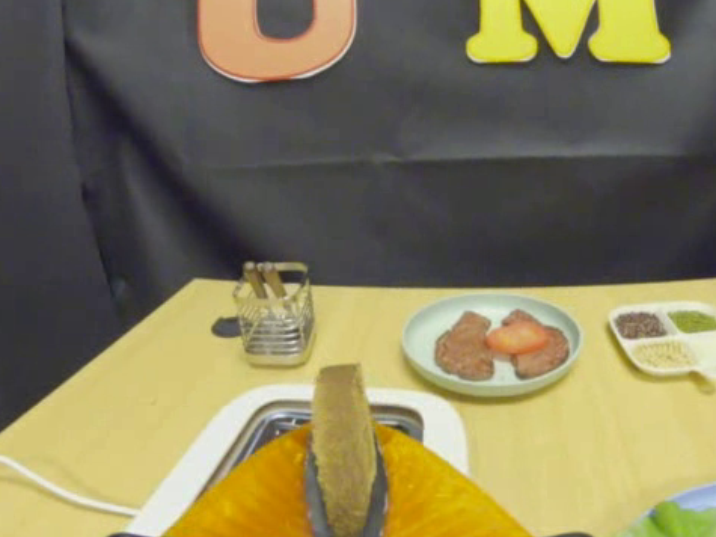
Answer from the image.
Euclidean the surface at column 86, row 472–the surface at column 653, row 64 (meters)	0.990
true distance the surface at column 630, row 388 to the surface at column 529, row 370 (meters)	0.115
true distance the surface at column 127, row 377 to the surface at column 344, row 97 (meters)	0.578
the surface at column 303, row 39 camera depth (meters)	0.713
sensor-to-surface at column 653, row 64 distance (meters)	0.628
